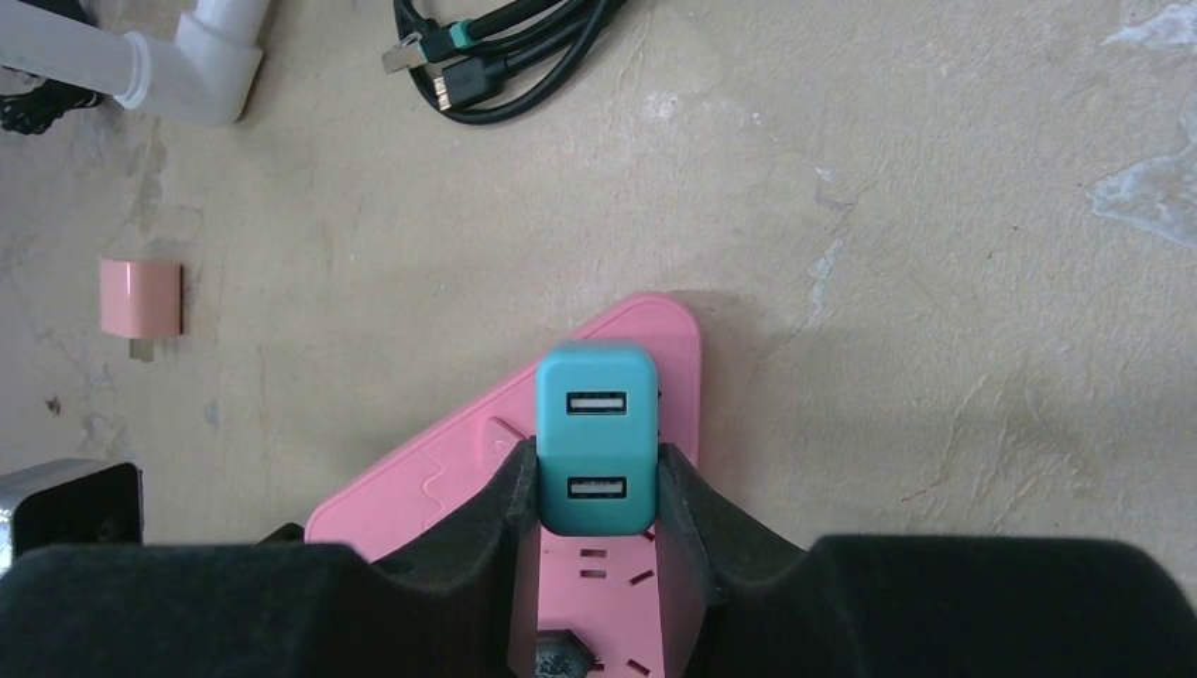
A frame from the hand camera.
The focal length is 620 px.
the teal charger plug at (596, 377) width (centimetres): 2.5
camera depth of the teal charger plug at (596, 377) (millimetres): 127
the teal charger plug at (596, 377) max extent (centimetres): 4.0
